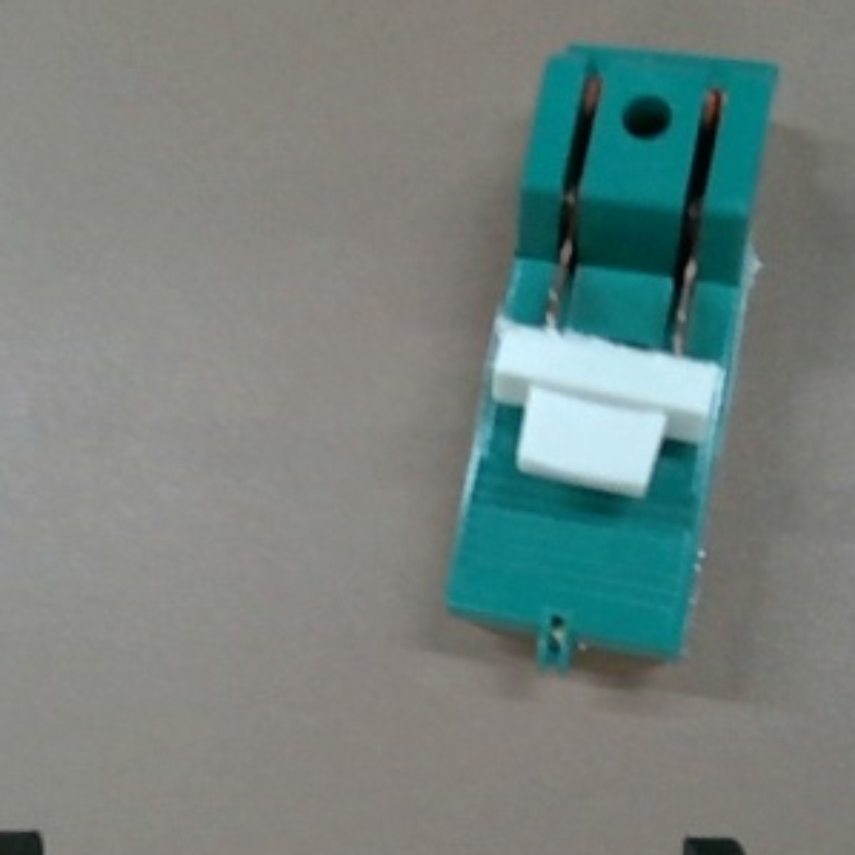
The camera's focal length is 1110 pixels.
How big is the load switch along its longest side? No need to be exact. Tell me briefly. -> About 113 mm, I think.
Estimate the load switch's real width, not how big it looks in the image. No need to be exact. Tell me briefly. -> Just about 42 mm.
